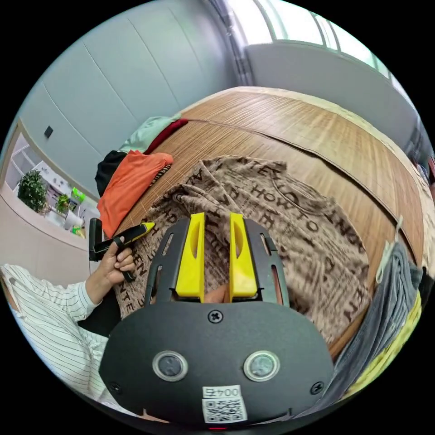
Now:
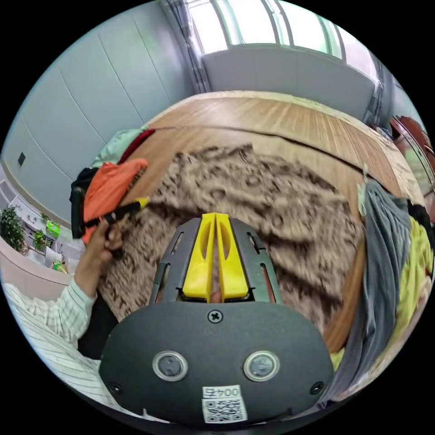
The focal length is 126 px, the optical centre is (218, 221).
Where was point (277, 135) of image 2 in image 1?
[318, 156]
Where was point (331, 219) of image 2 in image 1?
[343, 284]
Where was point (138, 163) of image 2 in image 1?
[163, 159]
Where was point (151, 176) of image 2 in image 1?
[173, 176]
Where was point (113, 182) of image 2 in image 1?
[137, 173]
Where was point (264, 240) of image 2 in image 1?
hidden
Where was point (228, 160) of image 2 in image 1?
[255, 179]
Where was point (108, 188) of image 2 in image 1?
[131, 179]
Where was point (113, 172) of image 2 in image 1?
[139, 161]
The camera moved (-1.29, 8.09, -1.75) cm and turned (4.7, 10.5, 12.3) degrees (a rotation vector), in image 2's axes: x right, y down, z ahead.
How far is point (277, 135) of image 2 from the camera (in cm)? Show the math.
In image 1: (318, 156)
Lens distortion: too large to triangulate
Depth by eye ≈ 36.1 cm
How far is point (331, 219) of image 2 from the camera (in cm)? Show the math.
In image 1: (343, 284)
Lens distortion: too large to triangulate
Depth by eye ≈ 20.3 cm
